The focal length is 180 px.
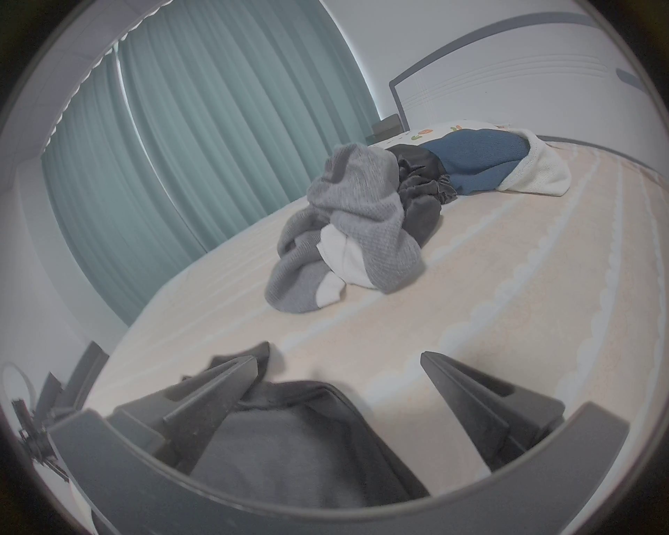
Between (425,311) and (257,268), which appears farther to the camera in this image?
(257,268)

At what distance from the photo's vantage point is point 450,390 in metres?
0.062

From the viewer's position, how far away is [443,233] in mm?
191

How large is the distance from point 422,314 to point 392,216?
81mm

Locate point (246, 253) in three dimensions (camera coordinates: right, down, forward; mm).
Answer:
(-254, -43, 495)

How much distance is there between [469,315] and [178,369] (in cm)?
34.5

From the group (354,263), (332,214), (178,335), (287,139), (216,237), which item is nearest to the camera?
(354,263)

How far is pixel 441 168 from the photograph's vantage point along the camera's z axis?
239 mm

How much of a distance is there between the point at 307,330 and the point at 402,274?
0.098 meters

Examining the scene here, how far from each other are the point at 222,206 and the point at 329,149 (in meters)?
0.896

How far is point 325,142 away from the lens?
1.166 meters

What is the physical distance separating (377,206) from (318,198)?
103 mm

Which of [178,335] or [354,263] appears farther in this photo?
[178,335]

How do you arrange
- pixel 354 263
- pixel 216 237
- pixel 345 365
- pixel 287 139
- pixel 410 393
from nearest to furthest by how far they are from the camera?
pixel 410 393
pixel 345 365
pixel 354 263
pixel 287 139
pixel 216 237

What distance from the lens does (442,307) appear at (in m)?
0.122

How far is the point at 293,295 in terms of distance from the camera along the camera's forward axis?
19.9 cm

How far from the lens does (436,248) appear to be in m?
0.176

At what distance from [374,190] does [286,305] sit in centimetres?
15.2

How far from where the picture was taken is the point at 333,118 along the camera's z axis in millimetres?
1101

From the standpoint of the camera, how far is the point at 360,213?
0.523ft

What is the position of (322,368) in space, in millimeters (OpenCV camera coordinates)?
(-8, 76, 125)

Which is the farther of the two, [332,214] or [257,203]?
[257,203]

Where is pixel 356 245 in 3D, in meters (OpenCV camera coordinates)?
(0.023, -0.022, 0.174)
